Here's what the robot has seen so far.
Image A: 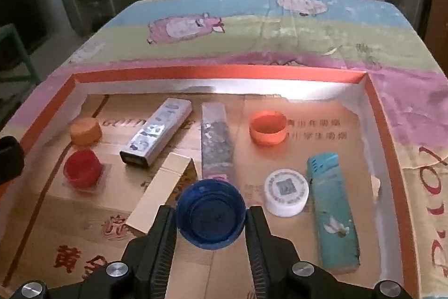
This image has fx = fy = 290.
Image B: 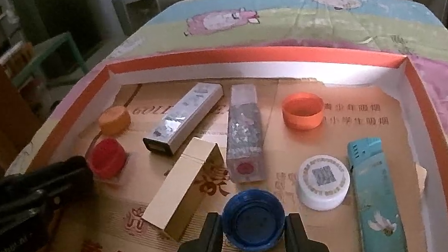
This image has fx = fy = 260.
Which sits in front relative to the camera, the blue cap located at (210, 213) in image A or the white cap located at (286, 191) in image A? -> blue cap
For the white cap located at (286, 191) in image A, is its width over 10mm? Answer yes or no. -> yes
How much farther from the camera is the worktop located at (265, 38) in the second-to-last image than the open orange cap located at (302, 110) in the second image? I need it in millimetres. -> 172
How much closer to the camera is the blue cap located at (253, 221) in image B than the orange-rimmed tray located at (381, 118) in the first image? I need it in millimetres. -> 67
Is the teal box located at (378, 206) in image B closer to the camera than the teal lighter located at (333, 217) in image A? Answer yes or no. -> yes
